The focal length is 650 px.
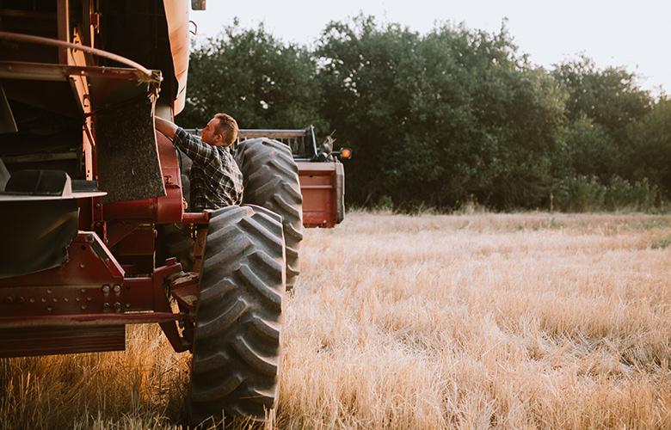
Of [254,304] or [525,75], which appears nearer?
[254,304]

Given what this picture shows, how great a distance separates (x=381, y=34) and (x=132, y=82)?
1927 cm

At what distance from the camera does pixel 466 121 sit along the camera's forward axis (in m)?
19.5

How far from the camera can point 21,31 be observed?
3.10 m

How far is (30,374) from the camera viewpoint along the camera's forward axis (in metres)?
3.37

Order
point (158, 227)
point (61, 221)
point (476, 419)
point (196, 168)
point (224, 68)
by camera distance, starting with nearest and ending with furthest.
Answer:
point (61, 221), point (476, 419), point (196, 168), point (158, 227), point (224, 68)

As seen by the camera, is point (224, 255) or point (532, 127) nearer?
point (224, 255)

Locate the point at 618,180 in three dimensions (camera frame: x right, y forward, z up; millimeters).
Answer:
(9678, 22094, 1193)

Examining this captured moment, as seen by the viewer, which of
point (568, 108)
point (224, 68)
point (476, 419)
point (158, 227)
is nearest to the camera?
point (476, 419)

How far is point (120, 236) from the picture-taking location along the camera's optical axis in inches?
134

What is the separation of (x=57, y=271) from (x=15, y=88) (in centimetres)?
85

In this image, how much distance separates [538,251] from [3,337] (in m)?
7.54

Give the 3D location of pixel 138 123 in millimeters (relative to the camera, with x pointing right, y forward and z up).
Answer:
(-894, 2922, 415)

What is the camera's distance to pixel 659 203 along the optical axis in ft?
73.5

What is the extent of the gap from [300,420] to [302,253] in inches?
215

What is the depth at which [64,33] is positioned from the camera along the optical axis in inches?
109

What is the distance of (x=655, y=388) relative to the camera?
3.29 meters

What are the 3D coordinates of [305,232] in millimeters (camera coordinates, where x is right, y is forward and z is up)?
(-511, 11109, -304)

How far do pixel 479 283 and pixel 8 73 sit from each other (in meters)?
4.65

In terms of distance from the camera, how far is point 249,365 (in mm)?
2562

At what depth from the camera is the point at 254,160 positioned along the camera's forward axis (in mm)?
5344

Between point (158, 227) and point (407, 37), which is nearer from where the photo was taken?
point (158, 227)

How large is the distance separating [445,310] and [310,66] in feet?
53.7
